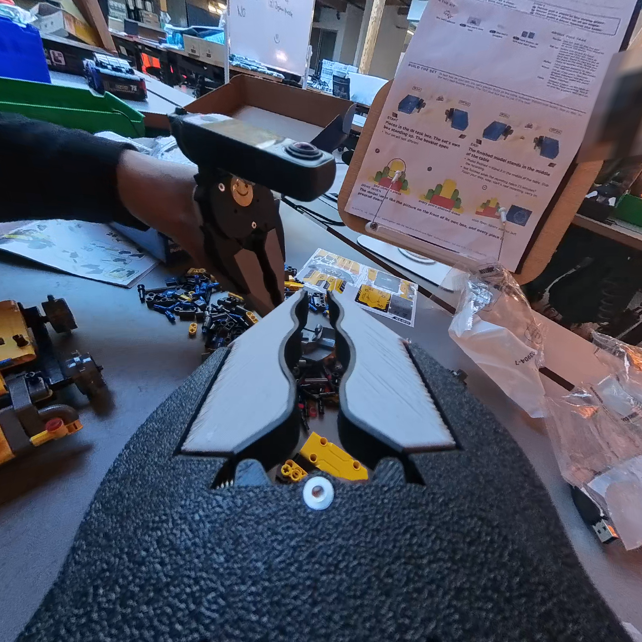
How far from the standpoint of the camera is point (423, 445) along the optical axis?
6.4 cm

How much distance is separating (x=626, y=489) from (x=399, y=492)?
0.326 metres

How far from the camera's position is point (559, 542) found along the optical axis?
4.9cm

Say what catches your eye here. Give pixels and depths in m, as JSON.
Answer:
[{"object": "stand", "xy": [468, 139], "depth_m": 0.403}, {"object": "yellow panel", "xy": [333, 458], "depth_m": 0.220}, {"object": "partly built yellow vehicle", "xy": [20, 375], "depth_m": 0.191}, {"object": "open booklet", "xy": [76, 250], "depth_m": 0.344}]

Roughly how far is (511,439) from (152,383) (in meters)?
0.266

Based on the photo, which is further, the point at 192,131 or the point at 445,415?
the point at 192,131

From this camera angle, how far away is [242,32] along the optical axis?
2.356 metres

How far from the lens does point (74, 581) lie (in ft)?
0.143

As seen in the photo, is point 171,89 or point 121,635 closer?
point 121,635

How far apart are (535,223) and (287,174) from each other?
0.416m

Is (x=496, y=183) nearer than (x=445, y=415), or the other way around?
(x=445, y=415)

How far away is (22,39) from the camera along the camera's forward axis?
1.894 ft

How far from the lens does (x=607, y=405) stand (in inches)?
11.81

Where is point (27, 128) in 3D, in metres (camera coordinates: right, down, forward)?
(-0.230, -0.150, 0.211)

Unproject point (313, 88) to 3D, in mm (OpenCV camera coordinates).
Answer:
(-124, -3835, 4449)

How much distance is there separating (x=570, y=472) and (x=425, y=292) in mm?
292

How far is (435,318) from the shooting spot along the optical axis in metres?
0.414

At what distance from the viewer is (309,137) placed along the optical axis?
22.65 inches
